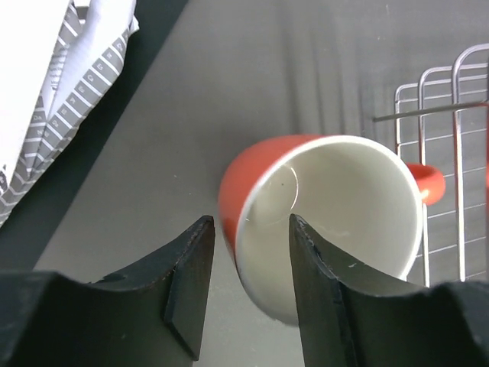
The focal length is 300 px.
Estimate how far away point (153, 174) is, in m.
0.197
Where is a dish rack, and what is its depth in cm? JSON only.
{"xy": [459, 107], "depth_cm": 15.7}
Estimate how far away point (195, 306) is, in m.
0.095
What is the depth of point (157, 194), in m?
0.199
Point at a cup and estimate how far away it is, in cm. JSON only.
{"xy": [355, 191], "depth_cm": 15.4}
